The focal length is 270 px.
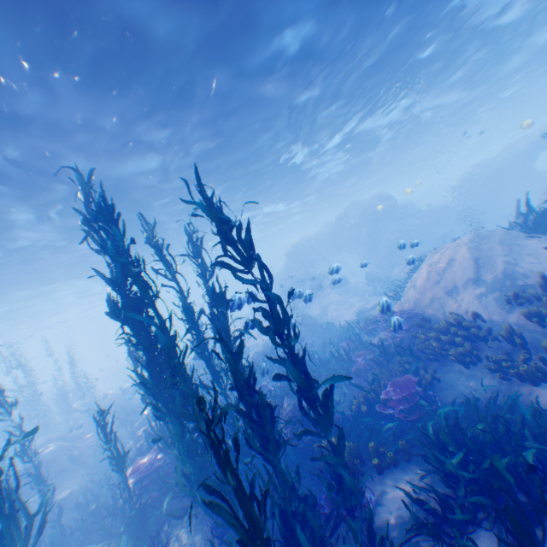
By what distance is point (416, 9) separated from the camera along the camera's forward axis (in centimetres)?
1079

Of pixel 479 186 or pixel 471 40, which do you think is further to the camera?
pixel 479 186

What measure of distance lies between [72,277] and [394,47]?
29.4 metres

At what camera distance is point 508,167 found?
2794 centimetres

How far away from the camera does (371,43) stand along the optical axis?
1156 cm

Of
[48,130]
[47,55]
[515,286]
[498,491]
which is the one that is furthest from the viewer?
[48,130]

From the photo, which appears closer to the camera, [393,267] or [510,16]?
[510,16]

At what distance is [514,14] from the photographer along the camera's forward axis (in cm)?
1381

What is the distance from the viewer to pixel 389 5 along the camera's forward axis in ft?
32.9

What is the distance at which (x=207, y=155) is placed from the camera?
14820 millimetres

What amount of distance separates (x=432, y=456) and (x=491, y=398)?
250cm

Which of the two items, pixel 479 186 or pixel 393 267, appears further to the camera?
pixel 479 186

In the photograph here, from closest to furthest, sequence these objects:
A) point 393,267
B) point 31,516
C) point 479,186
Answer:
point 31,516 → point 393,267 → point 479,186

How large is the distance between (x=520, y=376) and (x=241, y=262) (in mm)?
7131

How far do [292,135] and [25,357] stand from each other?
2893cm

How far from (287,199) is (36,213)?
21645 millimetres

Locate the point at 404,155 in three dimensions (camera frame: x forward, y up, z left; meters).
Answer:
(32.34, 13.90, -15.51)

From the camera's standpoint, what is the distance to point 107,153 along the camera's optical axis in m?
11.5

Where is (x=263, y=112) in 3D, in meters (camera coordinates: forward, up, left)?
(13.13, 7.74, 0.47)

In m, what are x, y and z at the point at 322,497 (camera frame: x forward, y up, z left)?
(6.11, -5.01, -1.10)

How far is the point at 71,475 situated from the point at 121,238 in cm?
1431

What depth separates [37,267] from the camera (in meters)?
19.9

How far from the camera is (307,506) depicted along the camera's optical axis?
4.77m
